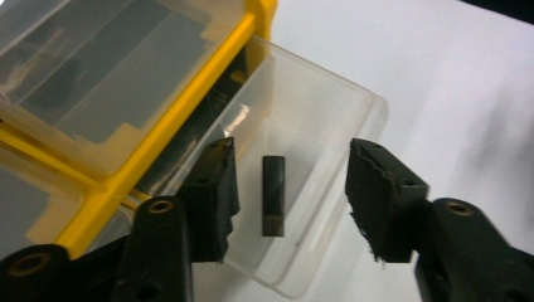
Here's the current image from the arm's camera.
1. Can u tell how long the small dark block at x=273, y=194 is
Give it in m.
about 0.058 m
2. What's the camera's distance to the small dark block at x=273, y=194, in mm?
about 199 mm
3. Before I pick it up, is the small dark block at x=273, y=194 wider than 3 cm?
nope
